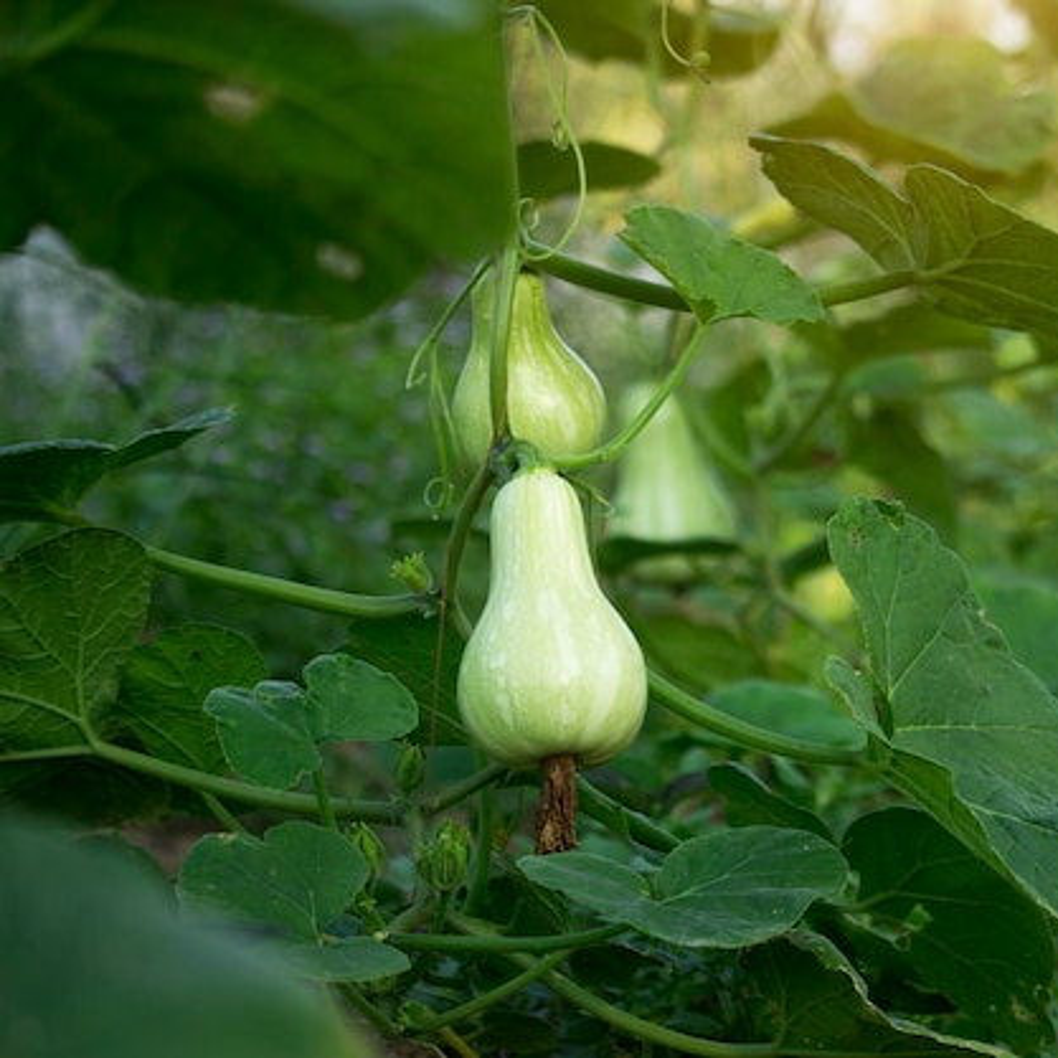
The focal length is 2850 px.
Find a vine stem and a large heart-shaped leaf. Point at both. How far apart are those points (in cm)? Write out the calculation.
Vine stem: at (678, 303), depth ≈ 138.0 cm
Large heart-shaped leaf: at (990, 265), depth ≈ 139.4 cm
Gap across the image ≈ 15.3 cm
Depth gap = 139.4 − 138.0 = 1.4 cm
Distance = √(gap across the image² + depth gap²) = √(15.3² + 1.4²) = 15.4 cm
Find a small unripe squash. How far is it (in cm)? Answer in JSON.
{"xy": [549, 638], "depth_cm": 122.2}
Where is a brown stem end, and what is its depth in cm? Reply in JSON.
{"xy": [556, 805], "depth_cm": 124.9}
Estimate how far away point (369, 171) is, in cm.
114.2
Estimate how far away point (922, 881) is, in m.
1.37
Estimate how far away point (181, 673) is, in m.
1.33
